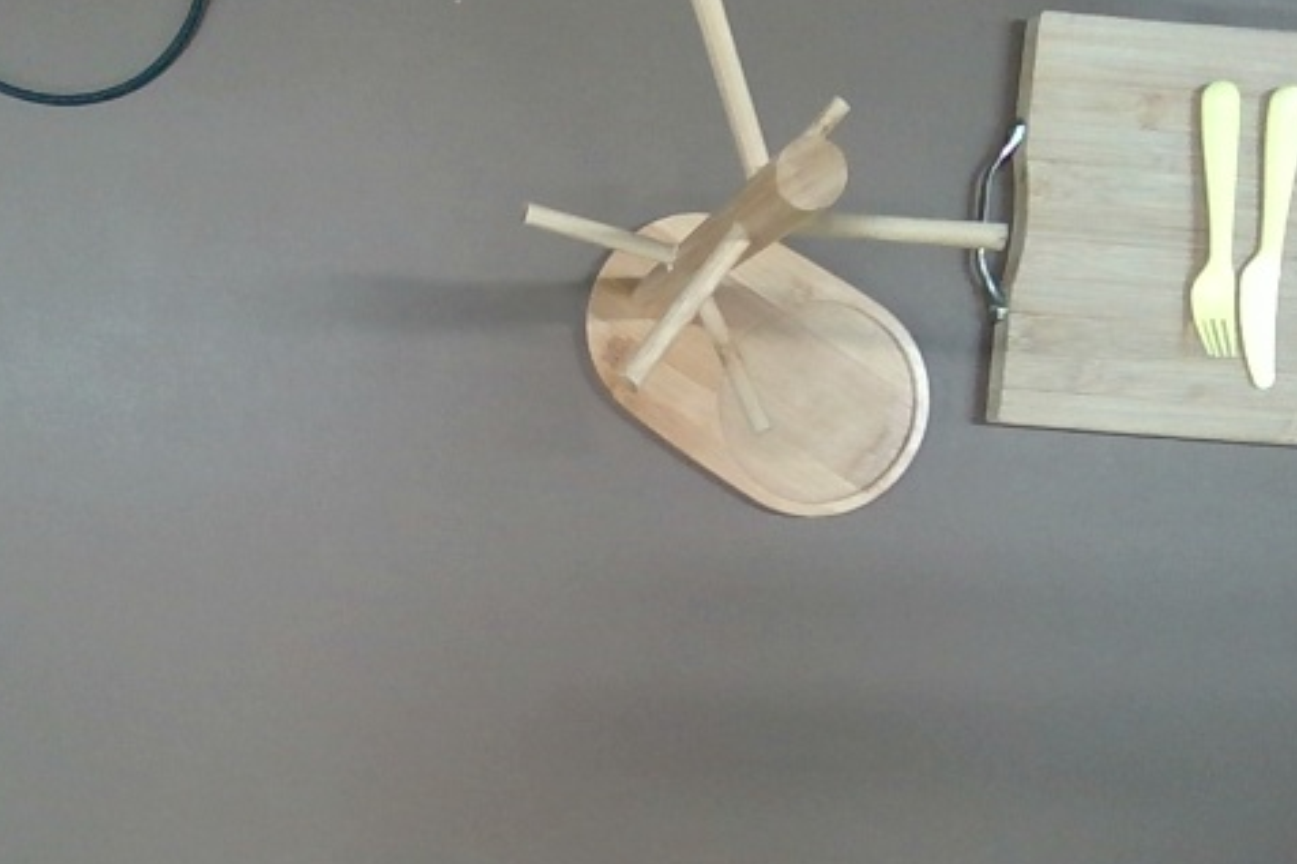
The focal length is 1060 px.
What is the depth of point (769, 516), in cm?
64.8
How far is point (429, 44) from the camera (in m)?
0.619
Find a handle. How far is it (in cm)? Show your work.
Pixel: (1222, 102)
Opposite edges: (1220, 83), (1220, 260)
Size in pixels = 260 - 83 = 177 px
Real size ~ 10.2 cm
Depth = focal length * real size / size in pixels = 1060 * 10.2 / 177 = 61.1 cm
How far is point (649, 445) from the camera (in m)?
0.642
